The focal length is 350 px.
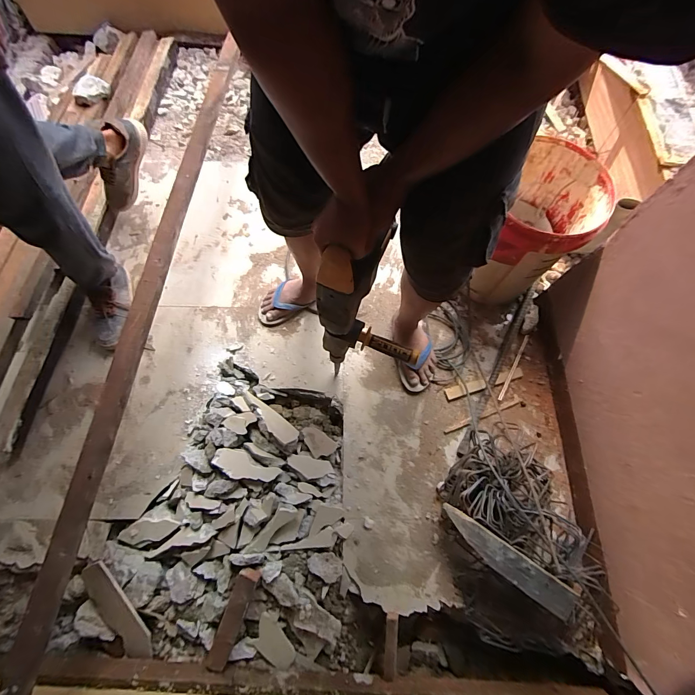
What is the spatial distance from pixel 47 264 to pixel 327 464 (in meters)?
1.061

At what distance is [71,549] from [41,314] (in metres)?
0.741

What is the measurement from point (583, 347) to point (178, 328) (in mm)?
1160

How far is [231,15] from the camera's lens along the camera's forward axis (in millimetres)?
265

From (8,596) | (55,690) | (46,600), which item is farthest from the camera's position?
(8,596)

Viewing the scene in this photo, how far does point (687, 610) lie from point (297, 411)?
91.2 centimetres

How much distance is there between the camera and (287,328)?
1085mm

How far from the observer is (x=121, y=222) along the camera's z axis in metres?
1.224

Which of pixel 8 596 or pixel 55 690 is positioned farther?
pixel 8 596

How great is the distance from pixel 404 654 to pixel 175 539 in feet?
2.238

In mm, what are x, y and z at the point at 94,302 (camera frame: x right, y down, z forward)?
(-714, -127, 976)

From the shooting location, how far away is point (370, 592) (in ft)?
2.832

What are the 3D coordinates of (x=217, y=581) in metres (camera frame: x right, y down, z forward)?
(-0.323, 0.583, 0.864)

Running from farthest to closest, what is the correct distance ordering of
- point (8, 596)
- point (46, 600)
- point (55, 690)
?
point (8, 596) → point (55, 690) → point (46, 600)

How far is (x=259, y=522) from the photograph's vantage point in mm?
882

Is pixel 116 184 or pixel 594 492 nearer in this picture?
pixel 594 492

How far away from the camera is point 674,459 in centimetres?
64.4

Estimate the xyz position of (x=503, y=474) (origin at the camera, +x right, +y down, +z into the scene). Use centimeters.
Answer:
(40.0, 32.7, 88.9)

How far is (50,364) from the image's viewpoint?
985mm

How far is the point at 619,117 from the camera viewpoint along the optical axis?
50.82 inches

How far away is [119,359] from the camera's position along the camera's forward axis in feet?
2.555

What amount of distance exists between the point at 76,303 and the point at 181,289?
0.993 feet

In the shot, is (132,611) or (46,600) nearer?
(46,600)
